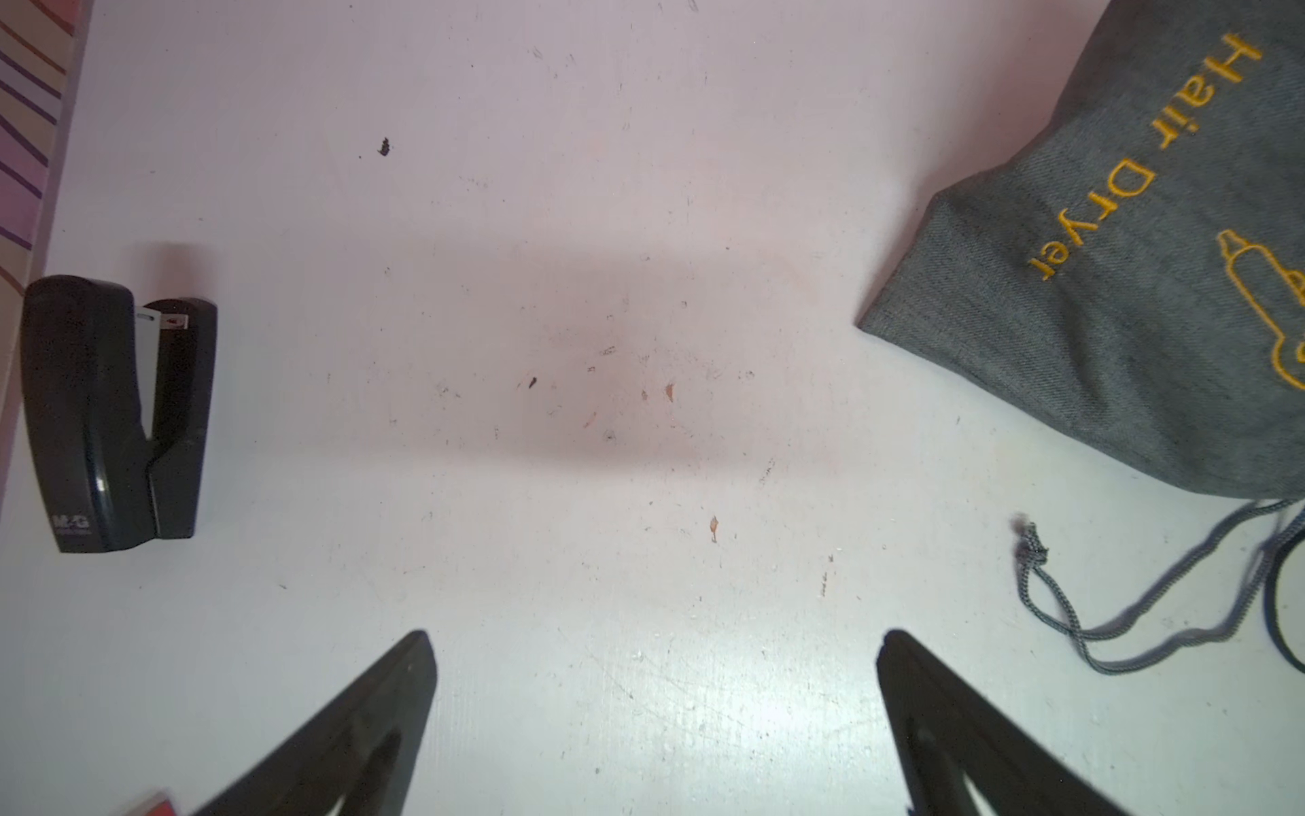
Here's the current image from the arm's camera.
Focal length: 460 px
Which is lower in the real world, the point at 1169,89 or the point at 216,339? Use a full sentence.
The one that's lower is the point at 216,339.
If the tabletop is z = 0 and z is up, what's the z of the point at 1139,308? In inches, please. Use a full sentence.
The point at 1139,308 is 1.8 in above the tabletop.
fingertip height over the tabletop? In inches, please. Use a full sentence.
The fingertips are 4.6 in off the tabletop.
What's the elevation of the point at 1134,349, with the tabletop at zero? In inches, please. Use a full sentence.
Measured up from the tabletop, the point at 1134,349 is at 1.4 in.
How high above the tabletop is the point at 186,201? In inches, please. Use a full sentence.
The point at 186,201 is 0.0 in above the tabletop.
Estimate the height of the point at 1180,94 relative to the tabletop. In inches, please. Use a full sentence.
Relative to the tabletop, the height of the point at 1180,94 is 2.9 in.
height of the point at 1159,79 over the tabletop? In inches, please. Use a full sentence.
The point at 1159,79 is 2.8 in above the tabletop.
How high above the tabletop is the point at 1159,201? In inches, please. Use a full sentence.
The point at 1159,201 is 2.4 in above the tabletop.
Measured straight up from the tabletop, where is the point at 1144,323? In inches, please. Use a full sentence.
Relative to the tabletop, the height of the point at 1144,323 is 1.7 in.
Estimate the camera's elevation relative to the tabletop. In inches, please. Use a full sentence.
The camera is 8.6 in above the tabletop.
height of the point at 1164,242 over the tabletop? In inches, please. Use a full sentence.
Relative to the tabletop, the height of the point at 1164,242 is 2.3 in.
